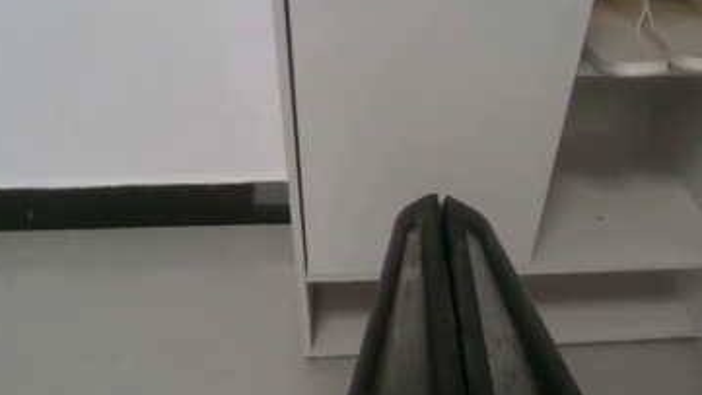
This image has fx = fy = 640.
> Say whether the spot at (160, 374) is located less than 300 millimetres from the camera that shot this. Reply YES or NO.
NO
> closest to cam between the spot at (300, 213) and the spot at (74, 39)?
the spot at (300, 213)
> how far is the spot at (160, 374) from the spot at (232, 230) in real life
approx. 244 millimetres
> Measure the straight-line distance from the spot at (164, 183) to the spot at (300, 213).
approx. 378 millimetres
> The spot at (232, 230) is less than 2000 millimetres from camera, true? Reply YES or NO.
YES
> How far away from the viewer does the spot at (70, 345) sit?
approx. 799 millimetres
